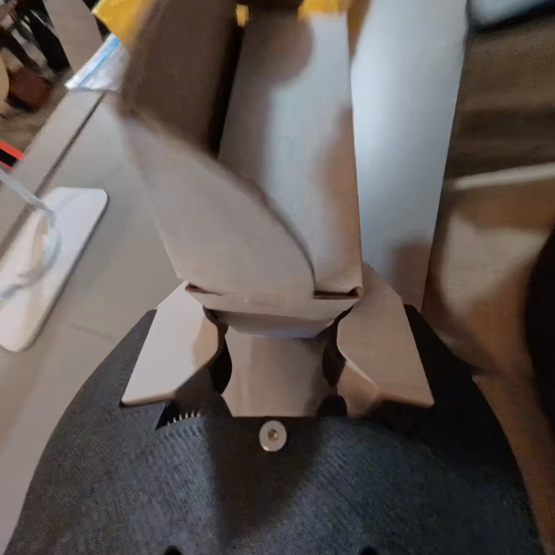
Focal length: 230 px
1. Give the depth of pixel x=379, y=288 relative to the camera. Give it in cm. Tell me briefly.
Along the camera's viewing axis, pixel x=379, y=288 is 10.0 cm out.
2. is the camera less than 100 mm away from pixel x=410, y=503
Yep
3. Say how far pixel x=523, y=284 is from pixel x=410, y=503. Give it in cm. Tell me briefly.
Straight-line distance, pixel x=523, y=284 to pixel x=410, y=503: 23.6 cm.
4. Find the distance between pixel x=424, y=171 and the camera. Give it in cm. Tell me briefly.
Pixel x=424, y=171 has a depth from the camera of 17.9 cm.
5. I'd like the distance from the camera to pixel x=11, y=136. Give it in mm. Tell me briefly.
In camera coordinates, pixel x=11, y=136 has a depth of 2952 mm.
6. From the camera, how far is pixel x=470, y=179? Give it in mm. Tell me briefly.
The distance from the camera to pixel x=470, y=179 is 266 mm.
